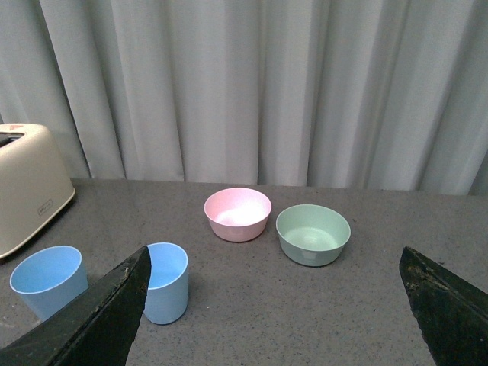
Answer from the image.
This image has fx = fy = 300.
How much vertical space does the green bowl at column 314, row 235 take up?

47 millimetres

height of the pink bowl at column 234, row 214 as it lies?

45 millimetres

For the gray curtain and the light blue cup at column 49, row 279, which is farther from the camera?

the gray curtain

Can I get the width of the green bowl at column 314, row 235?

115 millimetres

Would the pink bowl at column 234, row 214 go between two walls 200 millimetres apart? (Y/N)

Y

